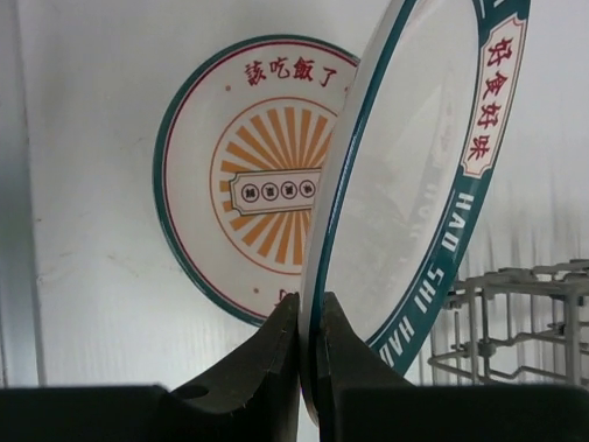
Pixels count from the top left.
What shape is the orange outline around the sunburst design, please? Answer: A circle
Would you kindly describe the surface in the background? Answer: It is a plain, whitish surface with a metal wire rack at the right side.
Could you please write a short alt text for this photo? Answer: A black gripper holds a teal-rimmed plate by its edge, with another decorated plate lying behind it.
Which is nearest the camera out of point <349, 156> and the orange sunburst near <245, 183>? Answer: point <349, 156>
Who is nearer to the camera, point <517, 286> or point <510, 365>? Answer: point <517, 286>
